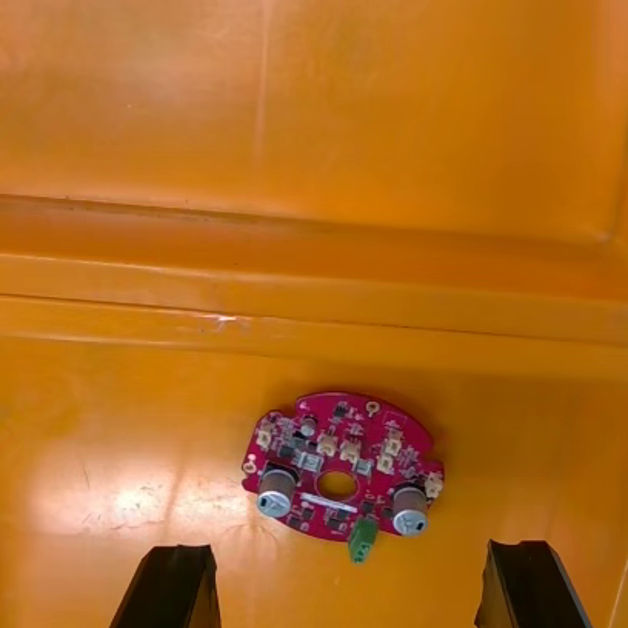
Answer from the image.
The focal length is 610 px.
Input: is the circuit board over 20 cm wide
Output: nope
